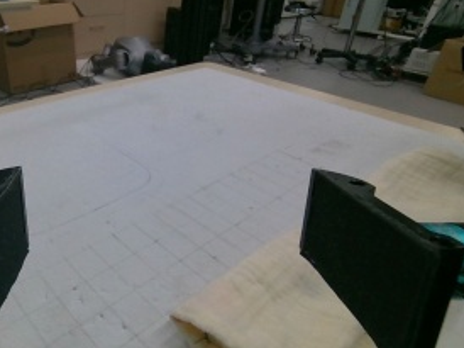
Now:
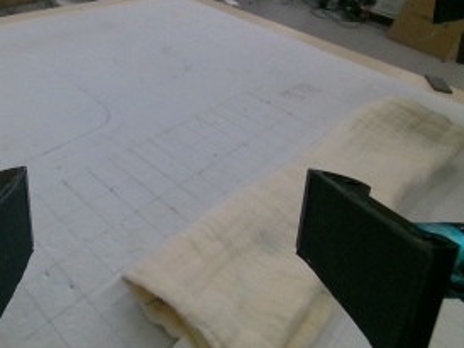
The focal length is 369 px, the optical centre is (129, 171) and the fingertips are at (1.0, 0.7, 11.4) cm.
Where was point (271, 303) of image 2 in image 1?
[315, 340]
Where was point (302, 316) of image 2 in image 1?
out of view
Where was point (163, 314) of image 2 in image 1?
out of view
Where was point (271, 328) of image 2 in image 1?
out of view
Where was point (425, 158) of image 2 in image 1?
out of view
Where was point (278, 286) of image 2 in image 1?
[321, 325]
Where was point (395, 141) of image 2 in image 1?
[431, 190]
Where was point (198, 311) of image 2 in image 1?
[244, 344]
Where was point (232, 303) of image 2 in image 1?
[276, 340]
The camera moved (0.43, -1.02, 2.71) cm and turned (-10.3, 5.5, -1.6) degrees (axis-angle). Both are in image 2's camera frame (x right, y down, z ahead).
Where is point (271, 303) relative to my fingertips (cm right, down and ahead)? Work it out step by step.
Same point in image 1: (315, 340)
Lens distortion: small
Without the rotation = (315, 340) rotated by (10.3, -5.5, 1.6) degrees = (259, 264)
Shift in y = 264 - 303 = -39 px
Pixels from centre = 264 - 171 = 93 px
Depth = (focal length * move down - pixels from centre * move ahead) / shift = (369 * (-1.02) - 93 * 2.71) / (-39) = (-376.38 - 252.03) / (-39) = -628.41 / (-39) = 16.1 cm
Right of the camera = (x - centre x) * depth / focal length = (271 - 129) * 16.1 / 369 = 6.2 cm
Down from the camera = (y - centre y) * depth / focal length = (303 - 171) * 16.1 / 369 = 5.8 cm
From the fingertips = (right, down, depth) - fingertips = (6.2, 5.8, 16.1) - (1.0, 0.7, 11.4) = (5.2, 5.1, 4.7) cm
Between the fingers? no
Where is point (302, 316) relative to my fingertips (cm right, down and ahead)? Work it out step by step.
Same point in image 1: out of view, so can't triangulate
Depth ~ 16.6 cm
Right of the camera = (x - centre x) * depth / focal length = (302 - 129) * 16.6 / 369 = 7.8 cm
Down from the camera = (y - centre y) * depth / focal length = (316 - 171) * 16.6 / 369 = 6.5 cm
From the fingertips = (right, down, depth) - fingertips = (7.8, 6.5, 16.6) - (1.0, 0.7, 11.4) = (6.8, 5.8, 5.2) cm
Between the fingers? no
